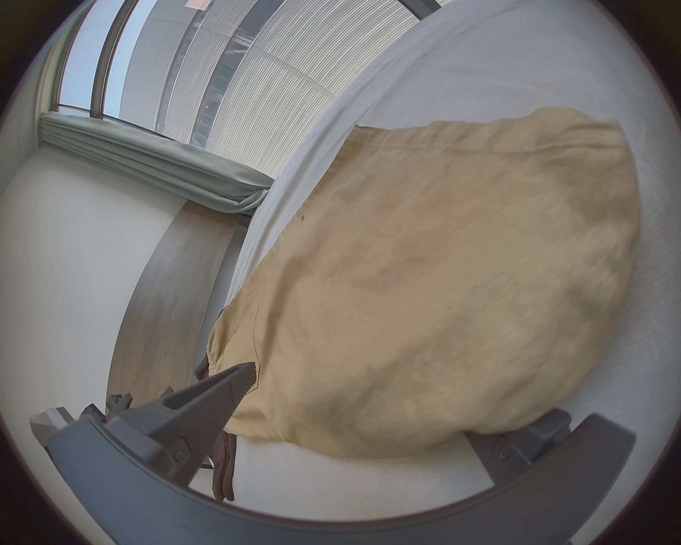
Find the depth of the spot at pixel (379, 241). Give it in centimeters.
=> 11.4 cm
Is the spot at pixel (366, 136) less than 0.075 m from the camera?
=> no
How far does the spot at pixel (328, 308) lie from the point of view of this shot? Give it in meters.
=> 0.130 m
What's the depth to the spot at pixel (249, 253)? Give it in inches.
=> 26.7 in
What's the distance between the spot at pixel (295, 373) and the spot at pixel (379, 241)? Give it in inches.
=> 4.4 in
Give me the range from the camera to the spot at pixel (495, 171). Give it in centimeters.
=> 6.1 cm
